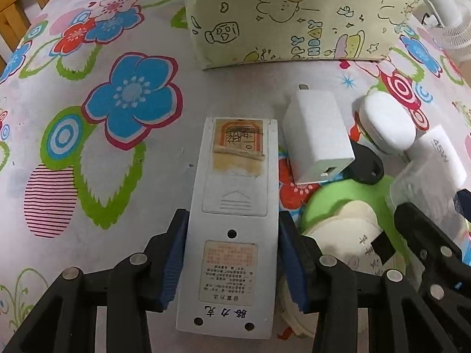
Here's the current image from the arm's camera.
Operator: In the real world, how wide is the remote control?
A: 22 mm B: 42 mm
Robot: B
Operator: how far away is the remote control near column 234, row 212 from the green lid near column 342, row 197
A: 70 mm B: 113 mm
Robot: A
Operator: Give me the depth of the white adapter.
A: 349 mm B: 116 mm C: 67 mm D: 201 mm
Robot: B
